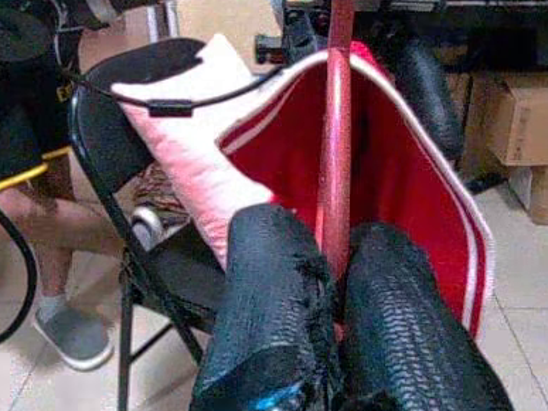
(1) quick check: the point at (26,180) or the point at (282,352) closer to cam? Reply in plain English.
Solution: The closer one is the point at (282,352).
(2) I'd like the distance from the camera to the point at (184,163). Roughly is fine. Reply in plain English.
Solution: Approximately 90 cm.
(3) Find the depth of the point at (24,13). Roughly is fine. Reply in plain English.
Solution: Somewhere near 31 cm.
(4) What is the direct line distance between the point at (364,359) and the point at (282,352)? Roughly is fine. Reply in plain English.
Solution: My estimate is 1 cm.
